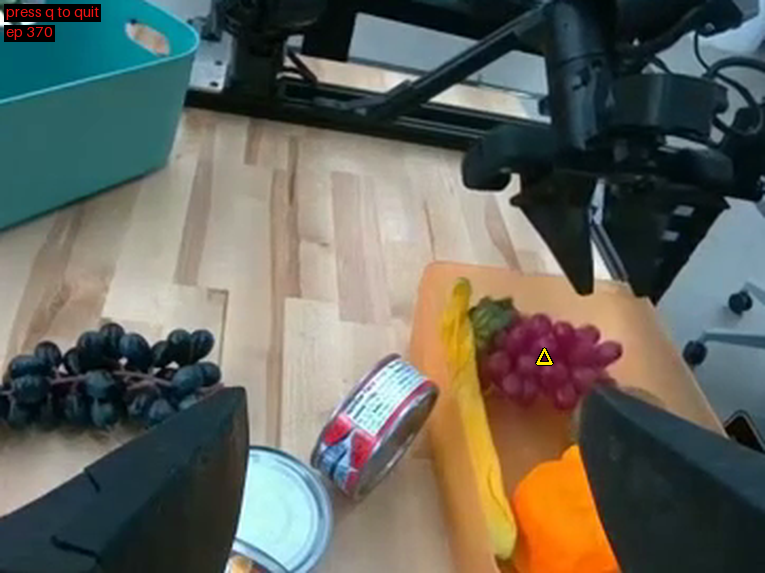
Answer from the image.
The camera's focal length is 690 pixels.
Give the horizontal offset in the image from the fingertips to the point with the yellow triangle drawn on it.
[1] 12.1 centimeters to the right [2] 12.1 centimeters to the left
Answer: 1
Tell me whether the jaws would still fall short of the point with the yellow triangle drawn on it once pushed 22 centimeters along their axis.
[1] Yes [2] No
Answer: 1
